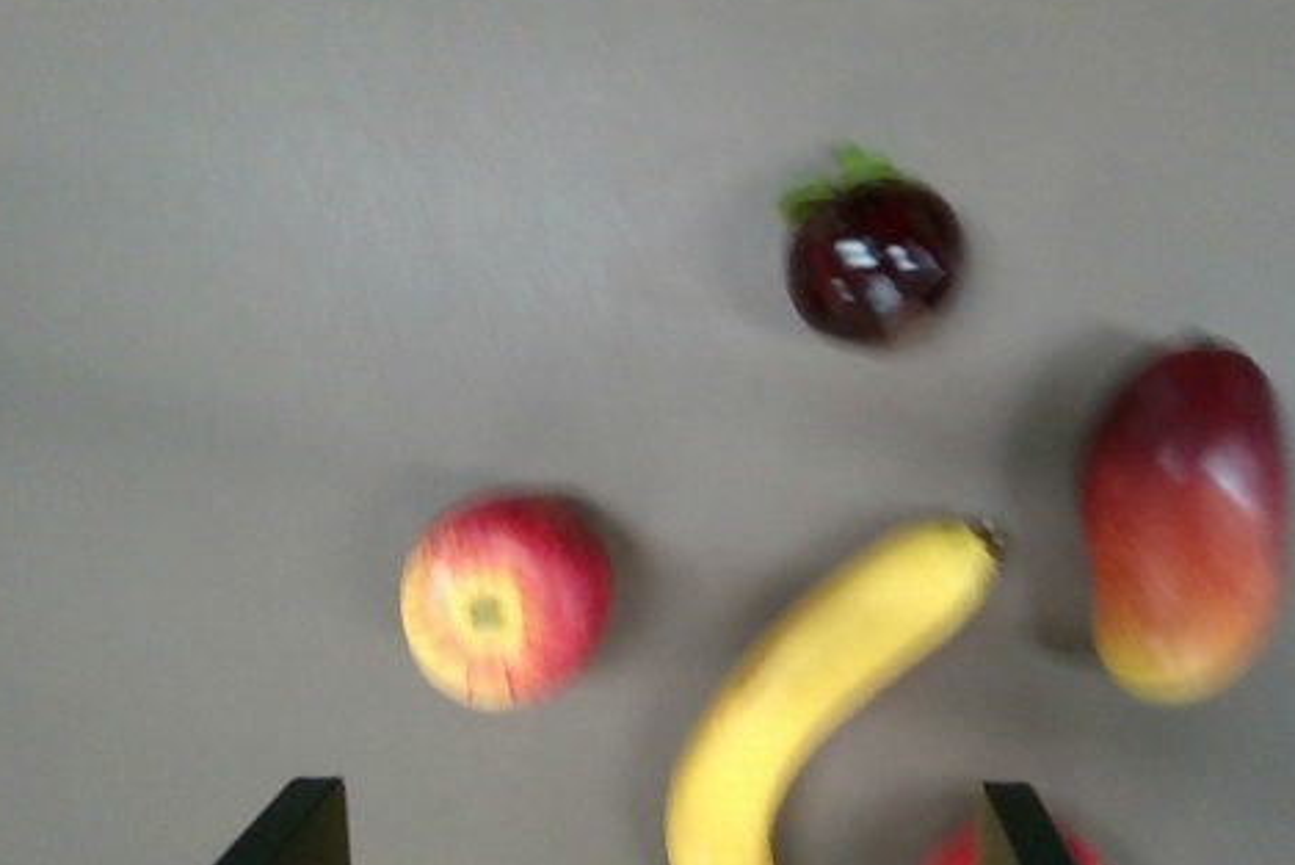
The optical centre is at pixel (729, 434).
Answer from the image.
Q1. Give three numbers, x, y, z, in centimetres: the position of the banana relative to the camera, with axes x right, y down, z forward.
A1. (6.0, 5.6, 37.3)

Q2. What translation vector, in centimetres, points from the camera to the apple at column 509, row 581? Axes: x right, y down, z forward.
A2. (-7.3, 4.9, 35.5)

